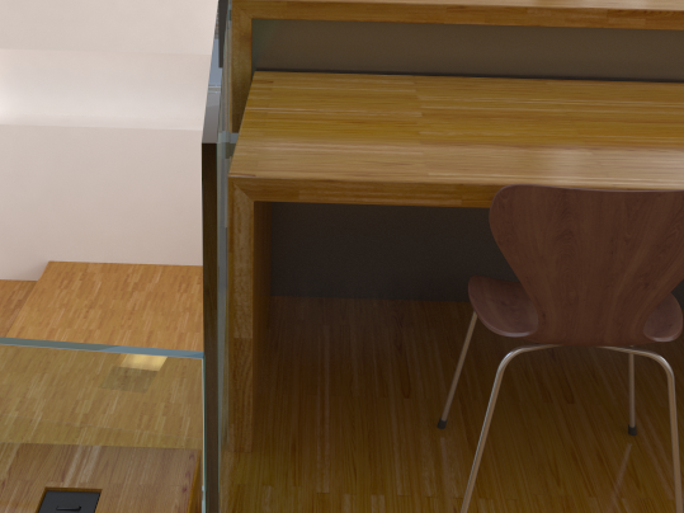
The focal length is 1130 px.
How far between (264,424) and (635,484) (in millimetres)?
765

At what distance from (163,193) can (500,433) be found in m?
11.3

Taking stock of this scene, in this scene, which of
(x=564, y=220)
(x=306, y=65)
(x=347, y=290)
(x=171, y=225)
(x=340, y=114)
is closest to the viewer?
(x=564, y=220)

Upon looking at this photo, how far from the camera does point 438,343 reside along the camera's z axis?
2.79 metres

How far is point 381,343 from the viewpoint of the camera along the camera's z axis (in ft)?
9.11

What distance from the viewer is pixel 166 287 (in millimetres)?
13241

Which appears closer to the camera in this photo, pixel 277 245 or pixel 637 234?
pixel 637 234

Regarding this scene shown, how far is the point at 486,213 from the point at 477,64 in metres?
0.39

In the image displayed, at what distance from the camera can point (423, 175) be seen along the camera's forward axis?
2.12 meters

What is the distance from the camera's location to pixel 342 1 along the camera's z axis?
2713 millimetres

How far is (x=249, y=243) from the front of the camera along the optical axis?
2139 mm

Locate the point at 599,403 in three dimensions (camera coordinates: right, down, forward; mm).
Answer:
(575, 326, 2564)

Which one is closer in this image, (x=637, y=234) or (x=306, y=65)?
(x=637, y=234)

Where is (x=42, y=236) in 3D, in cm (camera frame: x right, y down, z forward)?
(-367, -24, 1366)

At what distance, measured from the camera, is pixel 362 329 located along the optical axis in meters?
2.84

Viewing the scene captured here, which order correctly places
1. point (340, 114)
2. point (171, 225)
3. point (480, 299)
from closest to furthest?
point (480, 299) → point (340, 114) → point (171, 225)

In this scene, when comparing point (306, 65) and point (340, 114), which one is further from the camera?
point (306, 65)

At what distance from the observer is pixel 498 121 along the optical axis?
8.05 ft

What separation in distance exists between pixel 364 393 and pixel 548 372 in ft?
1.48

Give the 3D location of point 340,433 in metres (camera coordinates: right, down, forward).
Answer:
(0.00, 0.37, 2.41)

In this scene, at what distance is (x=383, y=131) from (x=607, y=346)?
26.0 inches

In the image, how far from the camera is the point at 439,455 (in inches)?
92.6

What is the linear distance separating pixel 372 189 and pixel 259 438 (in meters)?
0.62
